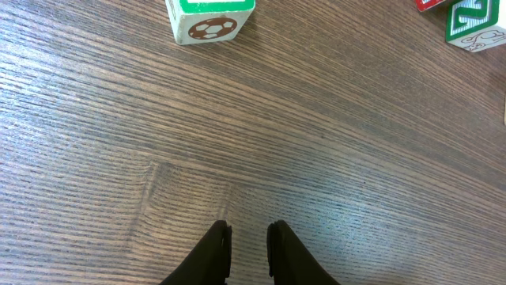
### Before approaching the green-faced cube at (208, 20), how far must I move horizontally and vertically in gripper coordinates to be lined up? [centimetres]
Go 1.7 cm left and 7.1 cm up.

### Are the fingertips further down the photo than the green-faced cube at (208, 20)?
Yes.

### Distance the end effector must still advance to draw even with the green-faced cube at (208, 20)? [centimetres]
It's 4.4 cm.

